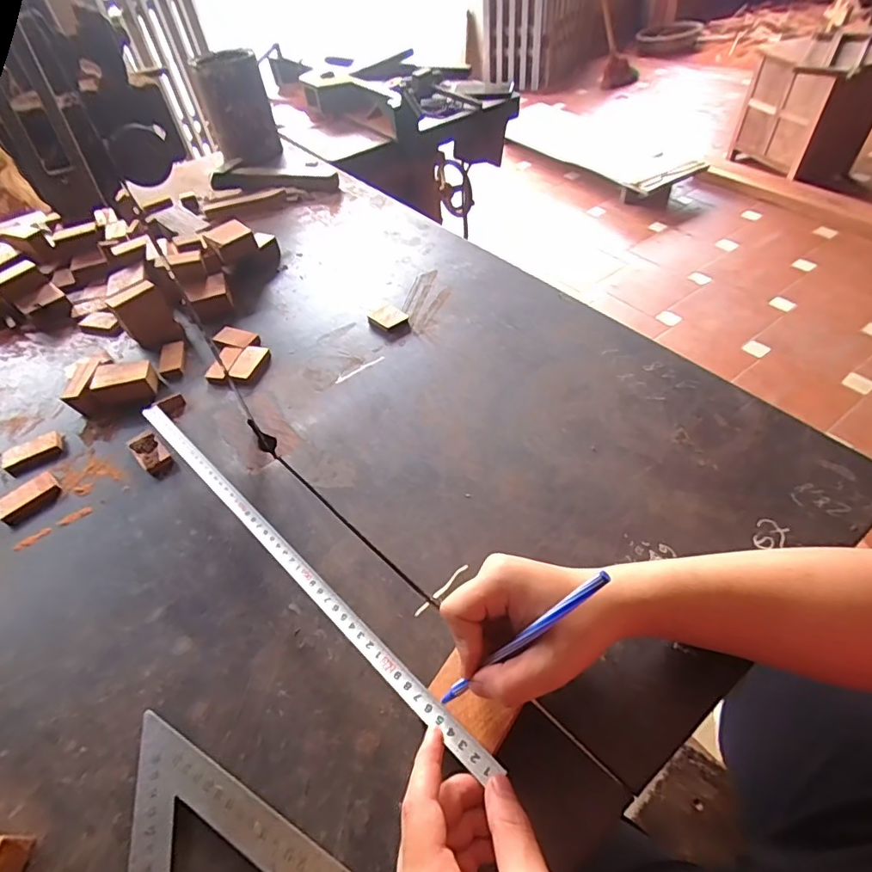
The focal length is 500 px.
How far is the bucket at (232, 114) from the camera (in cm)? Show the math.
Edges: (220, 51), (254, 166)
True span ~ 24.3 cm
Span in the image = sqrt((254 - 220)**2 + (166 - 51)**2) = 120 px
Depth = focal length * true span / span in the image = 500 * 24.3 / 120 = 101.2 cm
